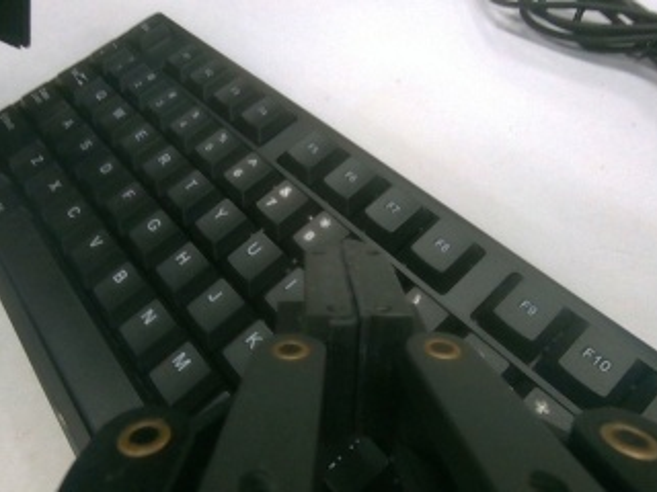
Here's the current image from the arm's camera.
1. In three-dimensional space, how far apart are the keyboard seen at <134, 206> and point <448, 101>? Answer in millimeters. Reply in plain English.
The straight-line distance between the keyboard seen at <134, 206> and point <448, 101> is 136 millimeters.
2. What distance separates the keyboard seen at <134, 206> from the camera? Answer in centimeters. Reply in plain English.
The keyboard seen at <134, 206> has a depth from the camera of 15.4 centimeters.
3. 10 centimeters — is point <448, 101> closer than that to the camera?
No.
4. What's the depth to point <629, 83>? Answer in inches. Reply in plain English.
From where the picture was taken, point <629, 83> is about 7.5 inches away.
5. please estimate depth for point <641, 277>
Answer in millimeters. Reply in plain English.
Point <641, 277> appears at a camera distance of 146 millimeters.
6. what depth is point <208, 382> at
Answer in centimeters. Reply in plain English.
From the viewpoint of this photo, point <208, 382> is 11.9 centimeters away.
